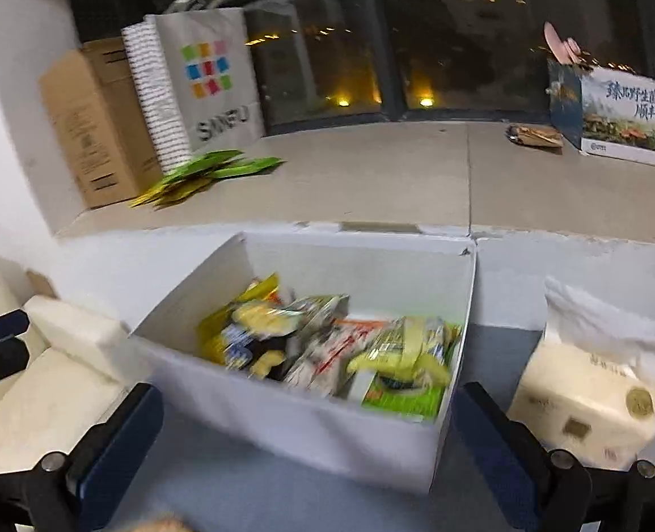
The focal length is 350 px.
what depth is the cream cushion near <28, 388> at approximately 74.4 cm
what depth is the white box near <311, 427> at approximately 22.0 cm
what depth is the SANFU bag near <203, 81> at approximately 69.5 cm
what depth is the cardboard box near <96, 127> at approximately 59.5 cm
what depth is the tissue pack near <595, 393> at approximately 19.0 cm
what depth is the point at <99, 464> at approximately 5.9 cm
